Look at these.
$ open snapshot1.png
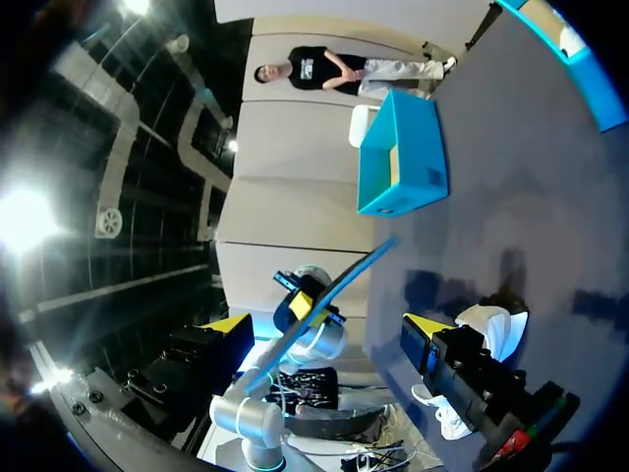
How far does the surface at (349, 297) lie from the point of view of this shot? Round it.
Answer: roughly 6ft
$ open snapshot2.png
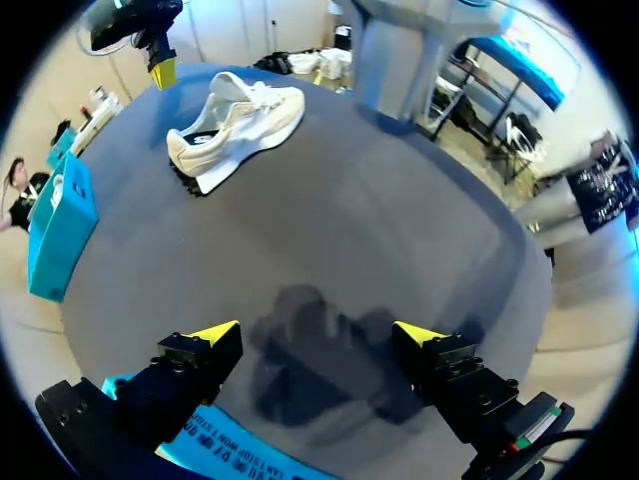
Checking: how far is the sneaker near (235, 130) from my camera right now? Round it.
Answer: roughly 1ft
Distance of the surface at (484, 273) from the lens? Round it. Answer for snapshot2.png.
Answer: roughly 1ft
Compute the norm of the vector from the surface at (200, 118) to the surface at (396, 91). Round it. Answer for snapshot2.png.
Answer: roughly 2ft
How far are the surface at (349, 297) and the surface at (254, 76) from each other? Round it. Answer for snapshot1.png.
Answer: roughly 8ft
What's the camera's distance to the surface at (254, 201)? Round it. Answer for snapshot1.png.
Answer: roughly 6ft
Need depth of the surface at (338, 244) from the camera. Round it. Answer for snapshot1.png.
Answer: roughly 6ft
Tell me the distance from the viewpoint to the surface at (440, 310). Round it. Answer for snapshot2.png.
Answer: roughly 1ft
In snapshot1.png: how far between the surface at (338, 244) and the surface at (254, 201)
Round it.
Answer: roughly 3ft
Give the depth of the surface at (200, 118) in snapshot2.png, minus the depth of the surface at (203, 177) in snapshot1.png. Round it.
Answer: -14ft
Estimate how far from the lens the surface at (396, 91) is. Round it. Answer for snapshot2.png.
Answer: roughly 2ft
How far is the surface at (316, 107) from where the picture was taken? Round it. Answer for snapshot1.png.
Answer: roughly 6ft
